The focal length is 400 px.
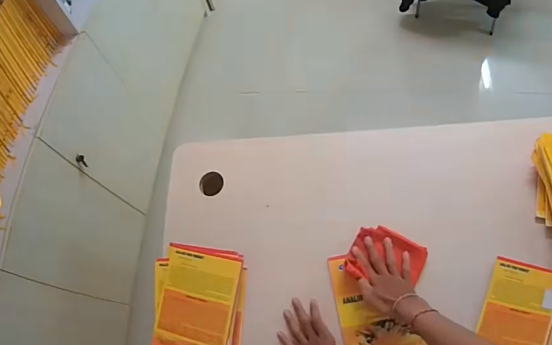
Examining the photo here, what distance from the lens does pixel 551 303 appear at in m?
0.638

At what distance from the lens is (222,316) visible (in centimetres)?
73.8

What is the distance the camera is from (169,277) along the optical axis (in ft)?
2.603

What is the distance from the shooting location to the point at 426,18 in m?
1.957

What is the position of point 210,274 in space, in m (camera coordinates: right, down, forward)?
(-0.135, 0.207, 0.778)

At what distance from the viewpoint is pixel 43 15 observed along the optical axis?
3.657ft

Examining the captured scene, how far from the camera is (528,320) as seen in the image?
641mm

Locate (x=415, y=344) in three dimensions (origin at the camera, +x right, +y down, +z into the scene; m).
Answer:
(0.256, 0.344, 0.685)

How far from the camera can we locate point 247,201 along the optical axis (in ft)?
2.904

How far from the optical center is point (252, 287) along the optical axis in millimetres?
821

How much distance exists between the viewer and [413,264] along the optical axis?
0.741m

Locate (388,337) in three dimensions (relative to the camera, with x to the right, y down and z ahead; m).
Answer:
(0.206, 0.328, 0.706)
